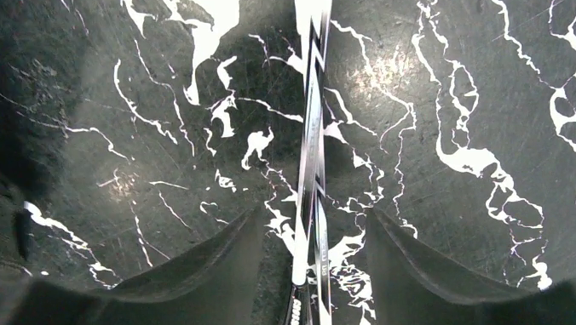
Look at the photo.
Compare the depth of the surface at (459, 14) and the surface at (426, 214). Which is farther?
surface at (426, 214)
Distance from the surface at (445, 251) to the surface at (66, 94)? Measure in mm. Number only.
201
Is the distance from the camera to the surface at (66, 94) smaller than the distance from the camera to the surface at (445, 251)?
Yes.
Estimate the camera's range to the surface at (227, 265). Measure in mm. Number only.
91
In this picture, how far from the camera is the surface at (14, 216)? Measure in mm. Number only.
186
